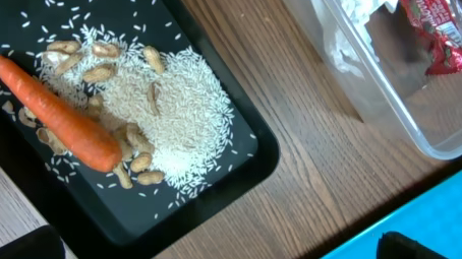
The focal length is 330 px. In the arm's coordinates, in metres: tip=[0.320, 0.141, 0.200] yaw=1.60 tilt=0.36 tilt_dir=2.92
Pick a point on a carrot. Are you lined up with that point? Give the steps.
Carrot: pixel (84, 137)
Going straight down, the gripper lands at: (199, 141)
Error right in the picture ≈ -0.091 m
Error up in the picture ≈ 0.008 m
Picture right, in the arm's axes = (cos(yaw), sin(yaw)) = (cos(1.60), sin(1.60)) = (-0.029, 1.000)
Picture up, in the arm's axes = (-sin(yaw), cos(yaw)) = (-1.000, -0.029)
Move = error right × picture right + error up × picture up = -0.091 × (-0.029, 1.000) + 0.008 × (-1.000, -0.029) = (-0.005, -0.091) m
New position = tip + move = (0.320, 0.141) + (-0.005, -0.091) = (0.315, 0.050) m
Length of the move = √((-0.005)² + (-0.091)²) = 0.091 m
Lined up (within 0.02 m)? 0.091 ≥ 0.02, so no
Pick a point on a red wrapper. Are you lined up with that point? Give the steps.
Red wrapper: pixel (449, 45)
Going straight down, the gripper lands at: (199, 141)
Error right in the picture ≈ 0.183 m
Error up in the picture ≈ 0.081 m
Picture right, in the arm's axes = (cos(yaw), sin(yaw)) = (cos(1.60), sin(1.60)) = (-0.029, 1.000)
Picture up, in the arm's axes = (-sin(yaw), cos(yaw)) = (-1.000, -0.029)
Move = error right × picture right + error up × picture up = 0.183 × (-0.029, 1.000) + 0.081 × (-1.000, -0.029) = (-0.086, 0.181) m
New position = tip + move = (0.320, 0.141) + (-0.086, 0.181) = (0.234, 0.322) m
Length of the move = √((-0.086)² + 0.181²) = 0.200 m
Lined up (within 0.02 m)? 0.200 ≥ 0.02, so no
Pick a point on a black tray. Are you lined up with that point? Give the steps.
Black tray: pixel (101, 237)
Going straight down, the gripper lands at: (199, 141)
Error right in the picture ≈ -0.090 m
Error up in the picture ≈ -0.089 m
Picture right, in the arm's axes = (cos(yaw), sin(yaw)) = (cos(1.60), sin(1.60)) = (-0.029, 1.000)
Picture up, in the arm's axes = (-sin(yaw), cos(yaw)) = (-1.000, -0.029)
Move = error right × picture right + error up × picture up = -0.090 × (-0.029, 1.000) + (-0.089) × (-1.000, -0.029) = (0.092, -0.087) m
New position = tip + move = (0.320, 0.141) + (0.092, -0.087) = (0.412, 0.054) m
Length of the move = √(0.092² + (-0.087)²) = 0.127 m
Lined up (within 0.02 m)? 0.127 ≥ 0.02, so no
